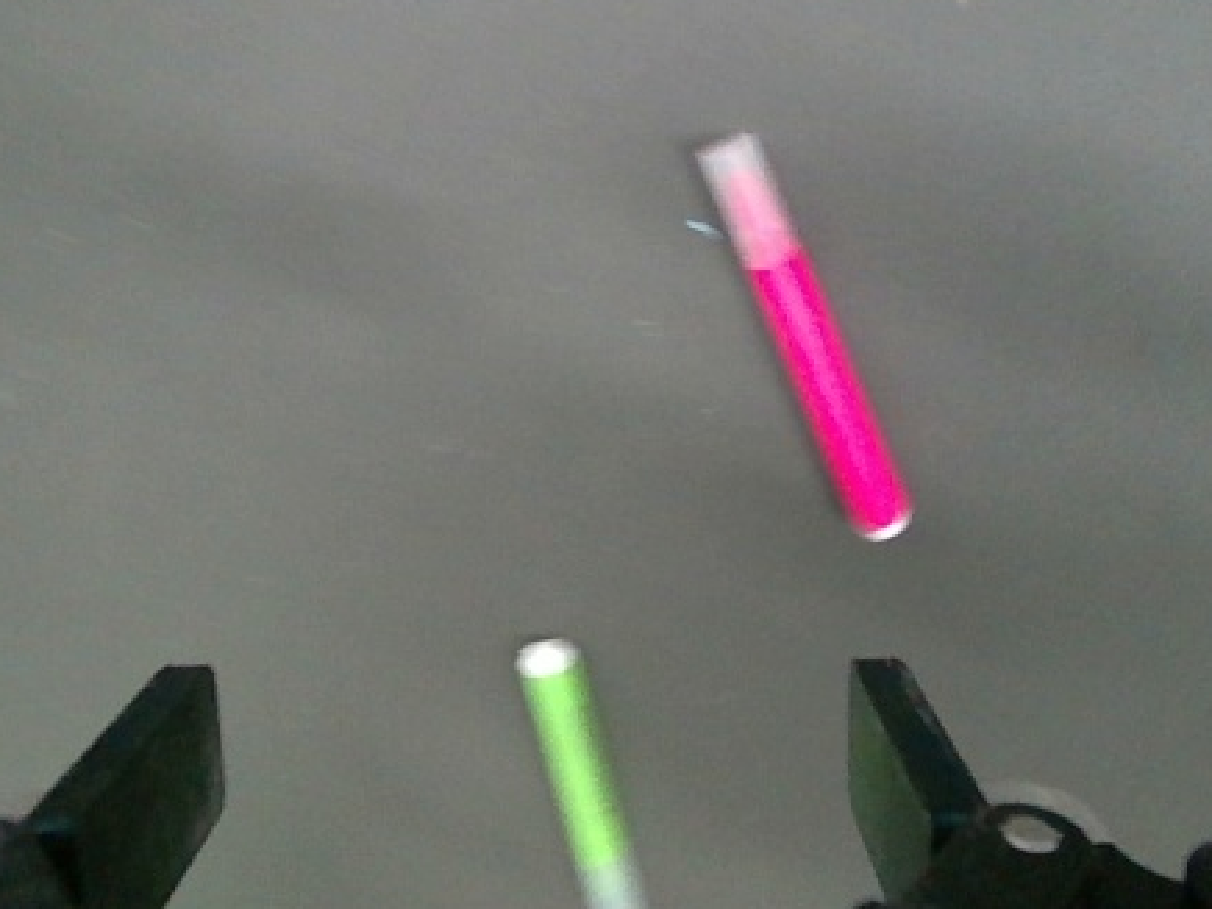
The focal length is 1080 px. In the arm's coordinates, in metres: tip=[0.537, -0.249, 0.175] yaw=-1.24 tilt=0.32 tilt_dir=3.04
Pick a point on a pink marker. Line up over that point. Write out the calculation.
Pink marker: at (821, 357)
Where the gripper would land: (650, 315)
Error right in the picture ≈ 0.051 m
Error up in the picture ≈ -0.008 m
Picture right, in the arm's axes = (cos(yaw), sin(yaw)) = (cos(-1.24), sin(-1.24)) = (0.325, -0.946)
Picture up, in the arm's axes = (-sin(yaw), cos(yaw)) = (0.946, 0.325)
Move = error right × picture right + error up × picture up = 0.051 × (0.325, -0.946) + (-0.008) × (0.946, 0.325) = (0.009, -0.051) m
Target = tip + move = (0.537, -0.249) + (0.009, -0.051) = (0.546, -0.300) m
Length of the move = √(0.009² + (-0.051)²) = 0.052 m
Lined up already (within 0.02 m)? 0.052 ≥ 0.02, so no
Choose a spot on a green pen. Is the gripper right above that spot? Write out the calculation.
Green pen: at (590, 776)
Where the gripper would land: (650, 315)
Error right in the picture ≈ -0.022 m
Error up in the picture ≈ -0.178 m
Picture right, in the arm's axes = (cos(yaw), sin(yaw)) = (cos(-1.24), sin(-1.24)) = (0.325, -0.946)
Picture up, in the arm's axes = (-sin(yaw), cos(yaw)) = (0.946, 0.325)
Move = error right × picture right + error up × picture up = -0.022 × (0.325, -0.946) + (-0.178) × (0.946, 0.325) = (-0.176, -0.037) m
Target = tip + move = (0.537, -0.249) + (-0.176, -0.037) = (0.361, -0.286) m
Length of the move = √((-0.176)² + (-0.037)²) = 0.180 m
Lined up (within 0.02 m)? 0.180 ≥ 0.02, so no
